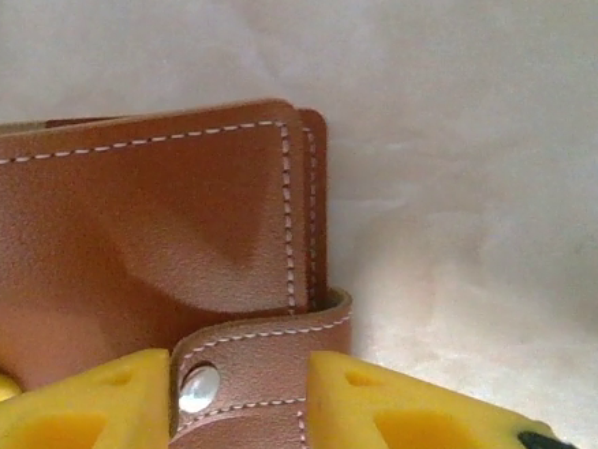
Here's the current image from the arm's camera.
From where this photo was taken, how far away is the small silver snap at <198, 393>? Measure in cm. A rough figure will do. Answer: 10
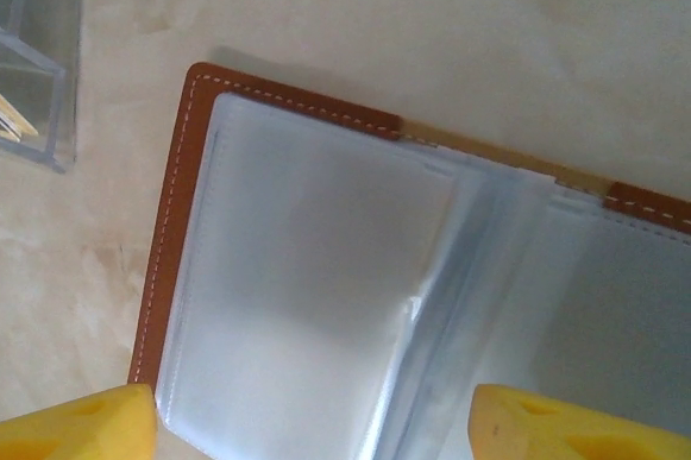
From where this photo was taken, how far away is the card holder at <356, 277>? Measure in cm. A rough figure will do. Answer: 11
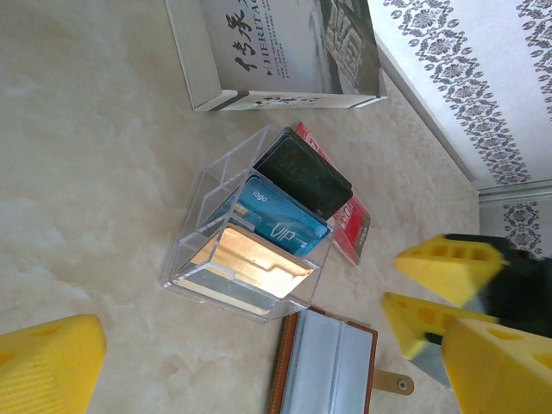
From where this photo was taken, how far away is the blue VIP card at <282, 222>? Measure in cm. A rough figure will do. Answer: 25
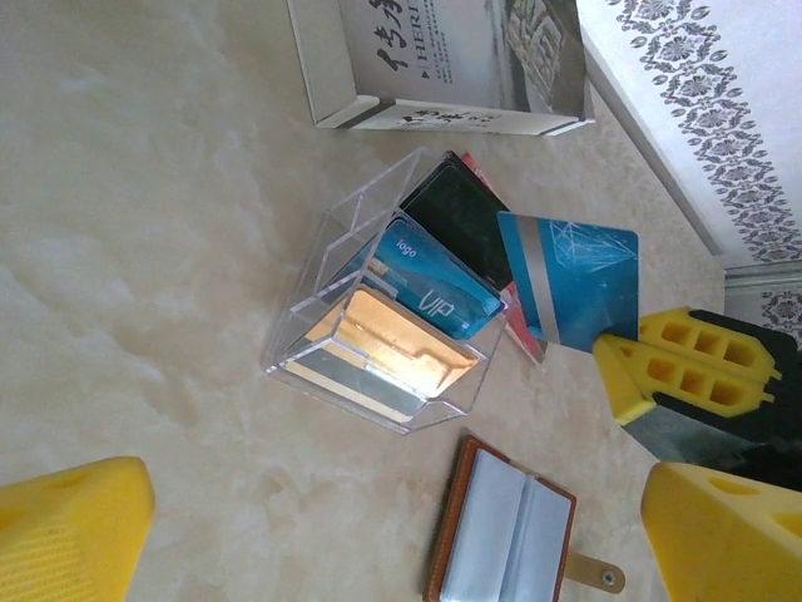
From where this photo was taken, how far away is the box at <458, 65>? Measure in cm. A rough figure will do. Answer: 30
